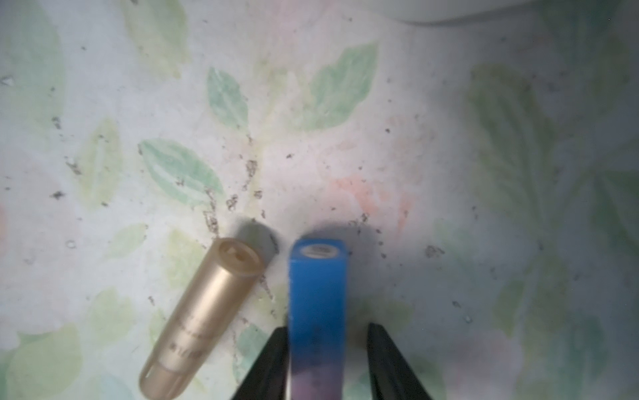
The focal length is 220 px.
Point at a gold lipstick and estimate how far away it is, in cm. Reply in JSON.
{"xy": [231, 267], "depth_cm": 7.7}
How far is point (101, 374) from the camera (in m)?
0.111
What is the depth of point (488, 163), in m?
0.081
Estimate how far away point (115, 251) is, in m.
0.098
